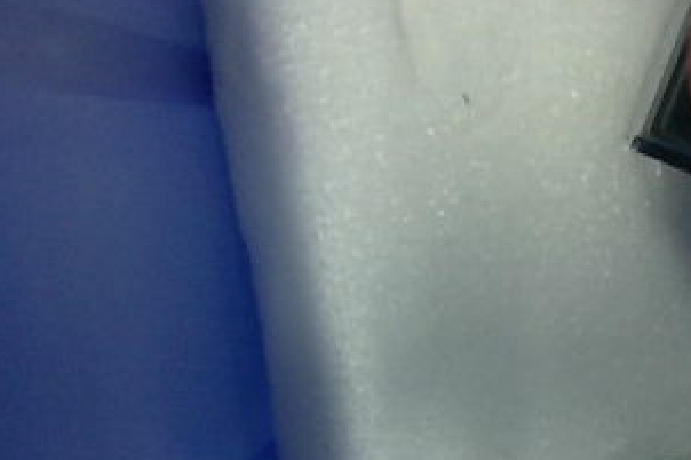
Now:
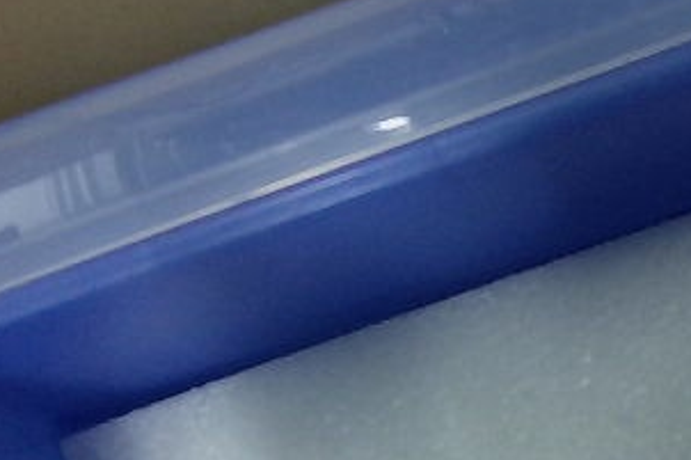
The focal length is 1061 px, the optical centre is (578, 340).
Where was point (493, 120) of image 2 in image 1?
out of view
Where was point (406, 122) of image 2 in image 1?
out of view
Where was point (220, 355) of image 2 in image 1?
out of view
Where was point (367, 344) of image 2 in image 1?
out of view
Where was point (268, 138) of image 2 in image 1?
out of view
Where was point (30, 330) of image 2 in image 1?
out of view
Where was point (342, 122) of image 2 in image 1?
out of view
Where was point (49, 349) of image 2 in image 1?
out of view
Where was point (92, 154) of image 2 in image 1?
out of view
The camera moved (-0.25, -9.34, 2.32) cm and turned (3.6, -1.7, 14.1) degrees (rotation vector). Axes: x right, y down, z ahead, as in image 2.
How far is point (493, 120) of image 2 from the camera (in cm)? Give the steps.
In image 1: out of view, so can't triangulate
Depth ≈ 15.1 cm
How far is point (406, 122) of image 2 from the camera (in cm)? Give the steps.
In image 1: out of view, so can't triangulate
Depth ≈ 15.2 cm
